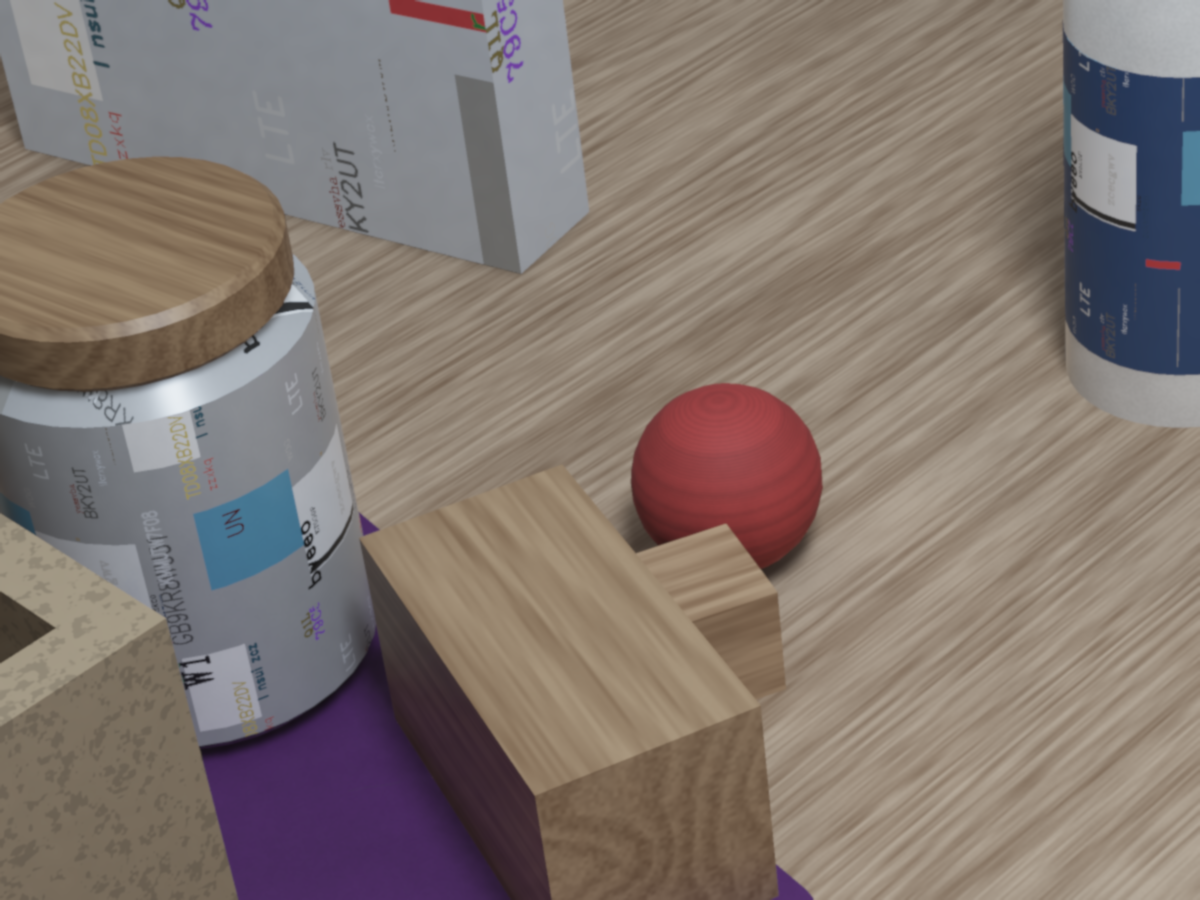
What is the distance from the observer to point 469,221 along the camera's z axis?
73.1 cm

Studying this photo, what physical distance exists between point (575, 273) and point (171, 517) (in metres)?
0.208

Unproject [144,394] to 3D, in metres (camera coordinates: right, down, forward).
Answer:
(-0.088, -0.011, 0.534)

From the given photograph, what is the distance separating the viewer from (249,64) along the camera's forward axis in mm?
743

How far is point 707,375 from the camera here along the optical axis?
2.246 ft

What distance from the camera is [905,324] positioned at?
0.694m

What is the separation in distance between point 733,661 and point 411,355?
16.6 cm

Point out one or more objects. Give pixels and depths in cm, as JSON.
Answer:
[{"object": "ball", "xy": [728, 470], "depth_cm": 59.2}]

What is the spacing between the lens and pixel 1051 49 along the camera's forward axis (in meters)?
0.801

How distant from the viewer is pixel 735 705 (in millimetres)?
509

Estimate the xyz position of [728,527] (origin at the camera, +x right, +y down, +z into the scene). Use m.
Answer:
(0.028, 0.017, 0.590)

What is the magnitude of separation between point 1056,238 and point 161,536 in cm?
27.7

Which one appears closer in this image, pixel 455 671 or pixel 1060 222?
pixel 455 671

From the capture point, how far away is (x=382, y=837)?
1.844 feet

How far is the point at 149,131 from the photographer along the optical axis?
0.781m

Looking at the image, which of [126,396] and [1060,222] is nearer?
[126,396]

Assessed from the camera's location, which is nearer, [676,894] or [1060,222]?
[676,894]

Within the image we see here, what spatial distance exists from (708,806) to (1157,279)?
0.606 feet
